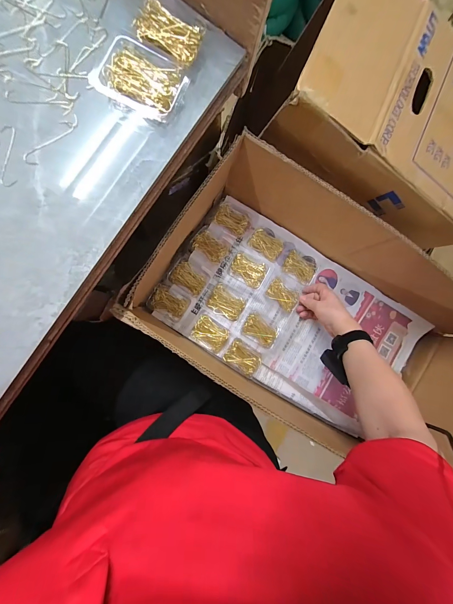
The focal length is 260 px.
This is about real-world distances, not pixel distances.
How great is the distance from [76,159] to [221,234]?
1.061ft

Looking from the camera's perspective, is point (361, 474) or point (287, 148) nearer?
point (361, 474)

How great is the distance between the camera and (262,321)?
0.55 meters

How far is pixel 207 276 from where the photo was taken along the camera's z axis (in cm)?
56.0

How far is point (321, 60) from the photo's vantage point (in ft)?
1.34

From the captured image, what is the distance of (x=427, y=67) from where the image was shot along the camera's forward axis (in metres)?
0.47

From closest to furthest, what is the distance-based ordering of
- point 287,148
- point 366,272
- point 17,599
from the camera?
point 17,599, point 287,148, point 366,272

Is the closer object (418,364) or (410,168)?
(410,168)

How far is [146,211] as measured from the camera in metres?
0.31

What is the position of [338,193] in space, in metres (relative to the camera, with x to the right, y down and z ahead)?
(0.169, -0.165, 0.397)

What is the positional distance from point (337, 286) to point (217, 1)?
1.672 feet

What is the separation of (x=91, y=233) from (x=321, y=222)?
0.41 meters

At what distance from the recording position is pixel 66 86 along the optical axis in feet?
0.94

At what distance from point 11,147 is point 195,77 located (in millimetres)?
219

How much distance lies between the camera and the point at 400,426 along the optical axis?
0.33m

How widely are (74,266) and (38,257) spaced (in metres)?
0.04

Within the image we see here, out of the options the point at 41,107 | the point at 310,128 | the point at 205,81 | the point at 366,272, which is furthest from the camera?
the point at 366,272

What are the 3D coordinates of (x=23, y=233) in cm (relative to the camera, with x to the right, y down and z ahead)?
(-21.2, -7.1, 27.3)

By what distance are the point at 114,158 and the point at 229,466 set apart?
1.114ft

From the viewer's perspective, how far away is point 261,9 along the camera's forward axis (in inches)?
10.92

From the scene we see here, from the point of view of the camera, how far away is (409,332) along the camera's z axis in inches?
24.13

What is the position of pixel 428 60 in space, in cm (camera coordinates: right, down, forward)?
(36.1, -43.2, 46.8)

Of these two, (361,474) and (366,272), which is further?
(366,272)
